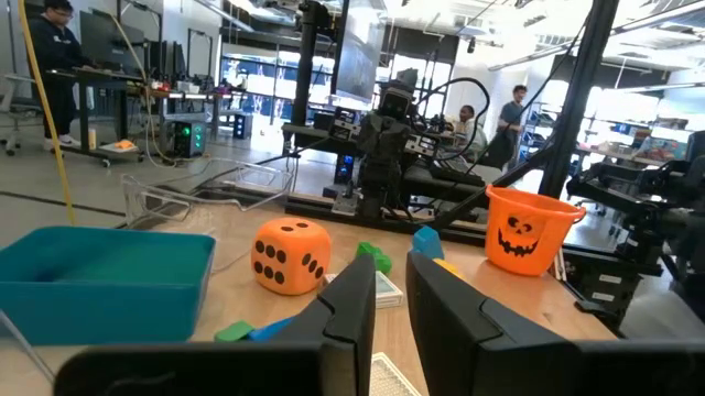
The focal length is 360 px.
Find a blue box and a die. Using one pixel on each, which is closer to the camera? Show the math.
Blue box: pixel (104, 285), depth ~ 30.7 cm
Die: pixel (292, 241), depth ~ 44.1 cm
Compare the depths: 30.7 < 44.1
Answer: blue box
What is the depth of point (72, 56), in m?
3.584
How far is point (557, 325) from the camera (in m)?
0.494
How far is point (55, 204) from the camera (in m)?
2.689
